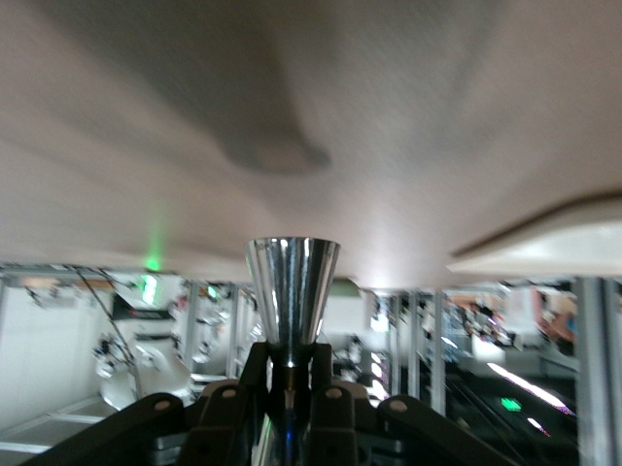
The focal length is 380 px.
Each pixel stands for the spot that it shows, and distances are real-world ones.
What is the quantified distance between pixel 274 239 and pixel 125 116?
63 millimetres

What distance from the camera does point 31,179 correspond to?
18.5 cm

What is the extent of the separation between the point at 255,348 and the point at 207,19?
4.72 inches

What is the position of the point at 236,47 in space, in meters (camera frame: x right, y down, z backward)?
(-0.016, -0.040, -0.079)

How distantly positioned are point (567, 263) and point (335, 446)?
308 millimetres

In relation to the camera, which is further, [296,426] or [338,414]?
[296,426]

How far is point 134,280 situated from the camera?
1.138 m

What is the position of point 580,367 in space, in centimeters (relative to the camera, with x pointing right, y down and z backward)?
(38.5, 18.8, -53.9)

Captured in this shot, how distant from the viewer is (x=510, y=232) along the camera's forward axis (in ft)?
0.873

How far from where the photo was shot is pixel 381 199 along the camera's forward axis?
7.79 inches

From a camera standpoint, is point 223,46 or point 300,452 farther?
point 300,452

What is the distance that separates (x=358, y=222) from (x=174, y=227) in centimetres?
15.4

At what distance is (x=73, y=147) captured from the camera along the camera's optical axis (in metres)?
0.139

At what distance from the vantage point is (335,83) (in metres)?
0.091

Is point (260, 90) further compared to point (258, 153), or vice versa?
point (258, 153)

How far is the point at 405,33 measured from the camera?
0.239 feet

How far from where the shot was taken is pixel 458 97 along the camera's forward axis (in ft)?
0.313

